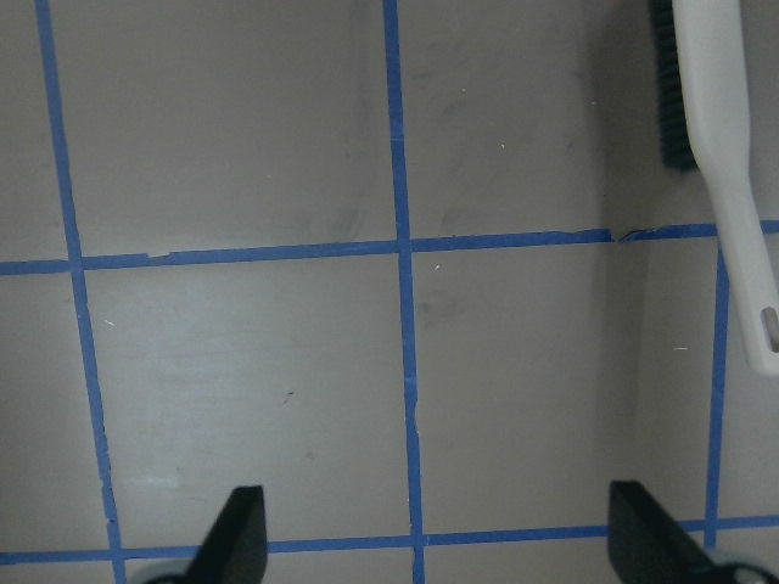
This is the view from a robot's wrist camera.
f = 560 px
Whether the brush handle at pixel x=710, y=41 is to the gripper's right.
Answer:
yes
I need the approach-axis distance from the fingertips to the brush handle at pixel x=710, y=41.
Answer:
approximately 20 cm
In the gripper's own coordinates, how far up or down is the brush handle at pixel x=710, y=41 from its approach axis?
Answer:
up: 19 cm
